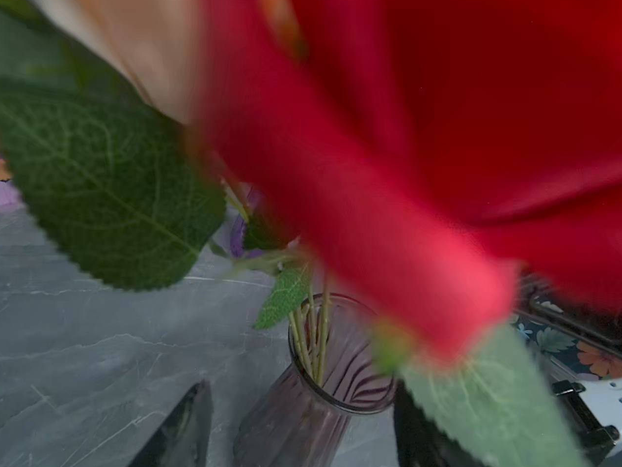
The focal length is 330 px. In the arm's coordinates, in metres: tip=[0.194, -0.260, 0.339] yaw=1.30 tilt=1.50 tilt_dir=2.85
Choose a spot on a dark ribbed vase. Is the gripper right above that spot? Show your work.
Dark ribbed vase: pixel (293, 429)
Where the gripper would land: below the image
Gap right in the image: about 0.054 m
Gap up in the image: about 0.102 m
Image right, in the arm's axes = (cos(yaw), sin(yaw)) = (cos(1.30), sin(1.30)) = (0.267, 0.964)
Image up, in the arm's axes = (-sin(yaw), cos(yaw)) = (-0.964, 0.267)
Move = gap right * image right + gap up * image up = 0.054 * (0.267, 0.964) + 0.102 * (-0.964, 0.267) = (-0.084, 0.079) m
Goal = tip + move = (0.194, -0.260) + (-0.084, 0.079) = (0.110, -0.181) m
Distance to move = sqrt((-0.084)^2 + 0.079^2) = 0.115 m
Lined up (within 0.02 m)? 0.115 >= 0.02, so no
